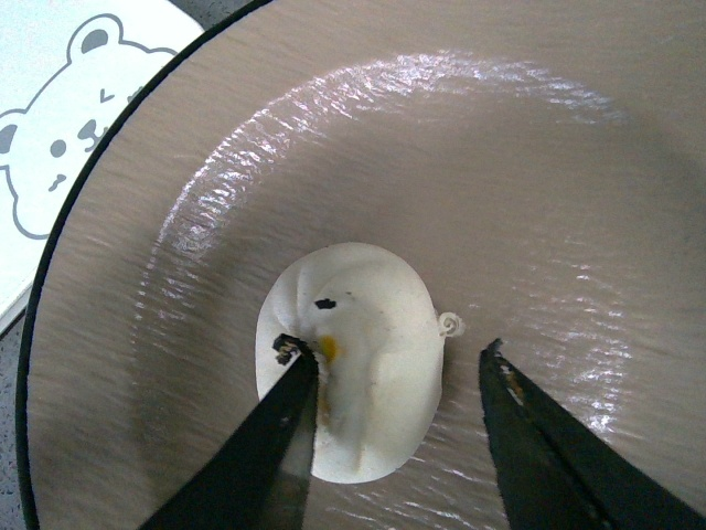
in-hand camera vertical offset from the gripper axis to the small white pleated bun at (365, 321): 0.013 m up.
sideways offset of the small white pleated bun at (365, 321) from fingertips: 0.006 m to the left.
